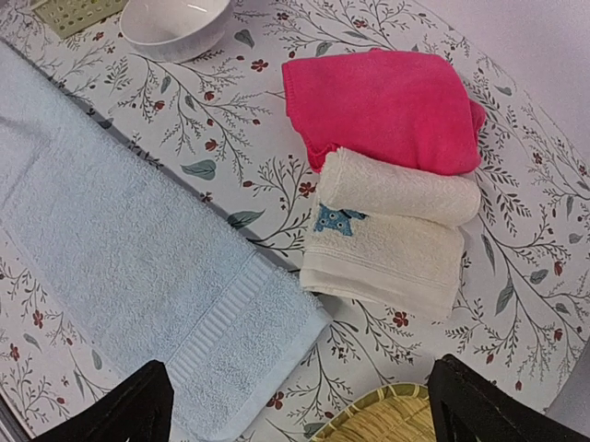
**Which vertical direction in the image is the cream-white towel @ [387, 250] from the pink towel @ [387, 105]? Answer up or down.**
down

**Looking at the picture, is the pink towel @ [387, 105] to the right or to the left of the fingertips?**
right

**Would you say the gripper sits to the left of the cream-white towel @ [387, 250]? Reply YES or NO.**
YES

